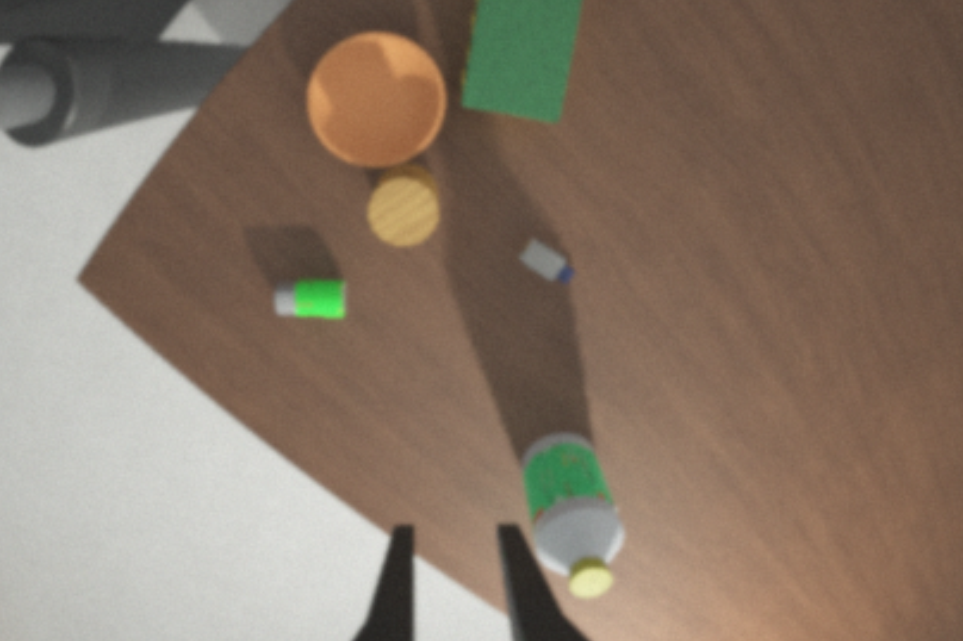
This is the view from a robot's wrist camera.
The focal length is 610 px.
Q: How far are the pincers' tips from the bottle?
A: The fingertips are 30 centimetres from the bottle.
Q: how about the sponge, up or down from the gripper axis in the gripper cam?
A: Up, in its own frame.
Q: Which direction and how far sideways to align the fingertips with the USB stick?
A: It's 9 centimetres right.
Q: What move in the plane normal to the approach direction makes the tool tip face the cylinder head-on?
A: Adjust 2 centimetres left and 4 centimetres up.
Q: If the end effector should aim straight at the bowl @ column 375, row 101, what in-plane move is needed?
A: It needs 4 centimetres left and 10 centimetres up.
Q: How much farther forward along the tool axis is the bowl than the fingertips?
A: Still 31 centimetres.
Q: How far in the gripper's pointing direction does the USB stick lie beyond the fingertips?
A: About 31 centimetres.
